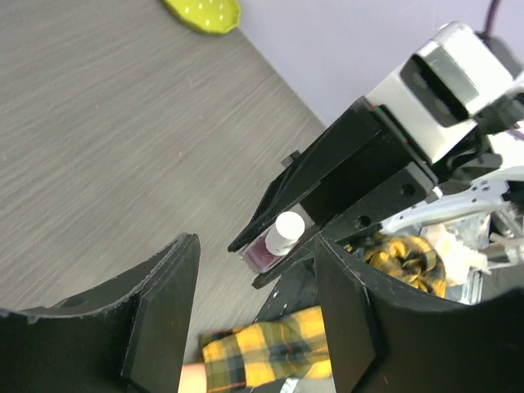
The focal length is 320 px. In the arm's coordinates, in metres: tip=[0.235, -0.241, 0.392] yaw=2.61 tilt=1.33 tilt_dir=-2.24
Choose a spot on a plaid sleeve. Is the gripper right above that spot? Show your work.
Plaid sleeve: pixel (259, 354)
Spot straight below the gripper: (120, 304)
Offset right in the picture ≈ 0.201 m
Offset up in the picture ≈ -0.065 m
Picture right, in the arm's axes = (cos(yaw), sin(yaw)) = (cos(2.61), sin(2.61)) = (-0.862, 0.507)
Picture up, in the arm's axes = (-sin(yaw), cos(yaw)) = (-0.507, -0.862)
Move = offset right · picture right + offset up · picture up = 0.201 · (-0.862, 0.507) + (-0.065) · (-0.507, -0.862) = (-0.140, 0.158) m
Goal = tip + move = (0.235, -0.241) + (-0.140, 0.158) = (0.095, -0.083) m
Distance to move = √((-0.140)² + 0.158²) = 0.211 m
Lined up (within 0.02 m)? 0.211 ≥ 0.02, so no
